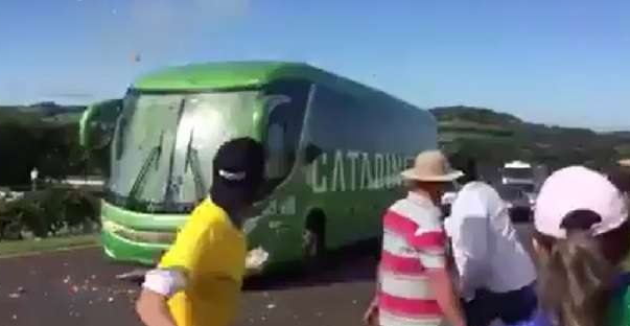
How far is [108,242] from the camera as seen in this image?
588 inches

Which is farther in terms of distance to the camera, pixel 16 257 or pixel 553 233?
pixel 16 257

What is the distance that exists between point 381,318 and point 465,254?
2.07ft

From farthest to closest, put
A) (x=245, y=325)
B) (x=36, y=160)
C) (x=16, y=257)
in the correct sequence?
(x=36, y=160) → (x=16, y=257) → (x=245, y=325)

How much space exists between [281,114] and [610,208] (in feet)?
40.2

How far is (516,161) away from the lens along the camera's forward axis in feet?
79.2

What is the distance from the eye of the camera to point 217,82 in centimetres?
1439

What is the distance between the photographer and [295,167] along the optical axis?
48.2 ft

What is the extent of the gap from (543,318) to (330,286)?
12446 millimetres

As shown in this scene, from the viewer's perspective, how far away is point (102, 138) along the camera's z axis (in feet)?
51.8

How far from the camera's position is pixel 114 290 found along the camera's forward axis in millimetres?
13830

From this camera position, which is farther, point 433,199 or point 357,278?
point 357,278

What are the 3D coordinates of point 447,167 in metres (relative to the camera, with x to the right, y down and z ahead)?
(0.66, 0.02, 5.31)

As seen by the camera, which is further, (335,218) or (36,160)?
(36,160)

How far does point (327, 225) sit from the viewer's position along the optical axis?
15.9 m

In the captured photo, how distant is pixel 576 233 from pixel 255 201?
1.58 meters

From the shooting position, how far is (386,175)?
61.9 feet

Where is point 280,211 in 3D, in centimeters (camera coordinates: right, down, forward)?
(-47, 66, 1449)

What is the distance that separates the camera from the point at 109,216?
14.8m

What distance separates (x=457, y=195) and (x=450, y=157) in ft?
0.74

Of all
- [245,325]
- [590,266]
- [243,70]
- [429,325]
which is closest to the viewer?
[590,266]

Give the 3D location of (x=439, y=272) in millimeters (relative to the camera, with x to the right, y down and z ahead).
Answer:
(529, 465, 4543)

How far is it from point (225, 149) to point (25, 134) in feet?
144
